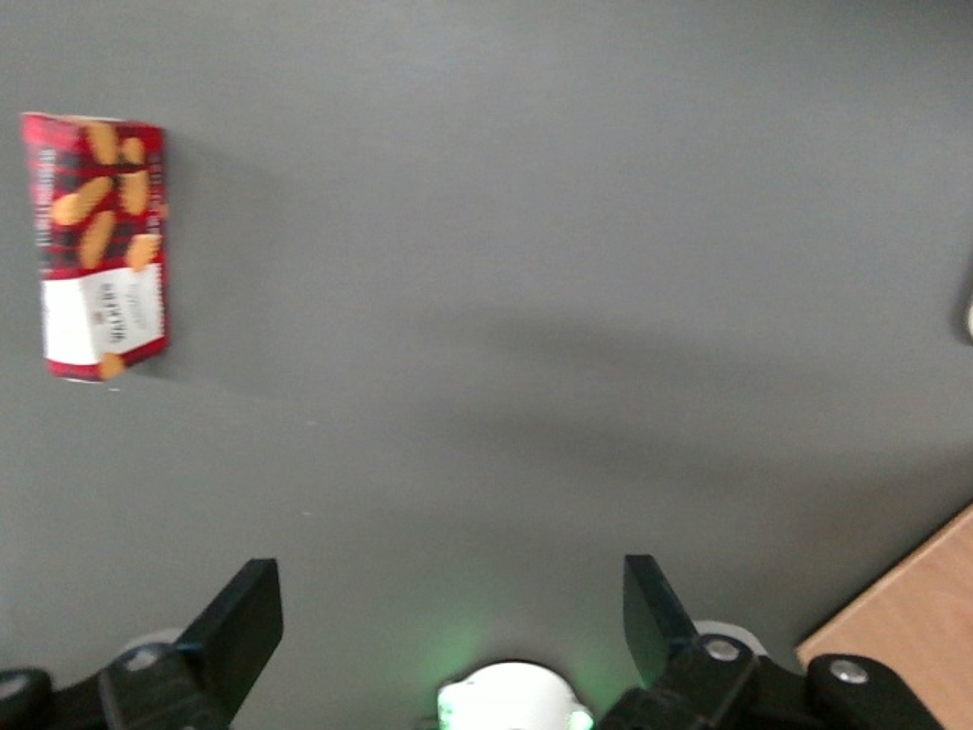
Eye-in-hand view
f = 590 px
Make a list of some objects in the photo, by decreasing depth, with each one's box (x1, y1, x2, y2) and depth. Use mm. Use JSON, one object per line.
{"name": "light wooden board", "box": [798, 506, 973, 730], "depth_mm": 577}
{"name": "red snack box", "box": [23, 113, 169, 382], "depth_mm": 472}

